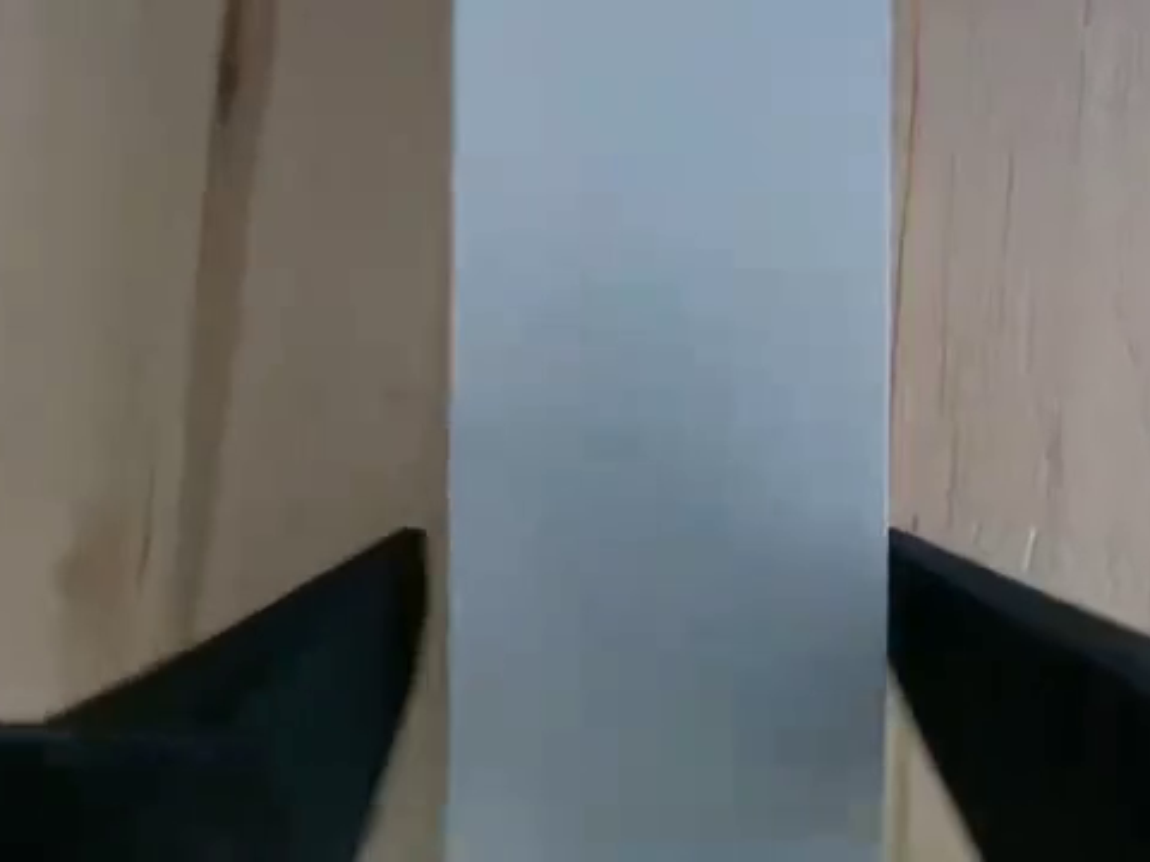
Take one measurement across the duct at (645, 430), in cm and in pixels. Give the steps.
Real size: about 5.2 cm
Edges: (452, 429), (888, 432)
Apparent size = sqrt((888 - 452)^2 + (432 - 429)^2) = 436 px
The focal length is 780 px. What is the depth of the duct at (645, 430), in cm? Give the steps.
Depth = focal length * real size / apparent size = 780 * 5.2 / 436 = 9.3 cm
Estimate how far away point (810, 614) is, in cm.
9.3
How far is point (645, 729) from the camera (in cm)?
9.3
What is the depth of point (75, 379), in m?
0.137
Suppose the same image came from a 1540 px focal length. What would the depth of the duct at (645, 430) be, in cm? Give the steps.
Depth = focal length * real size / apparent size = 1540 * 5.2 / 436 = 18.4 cm
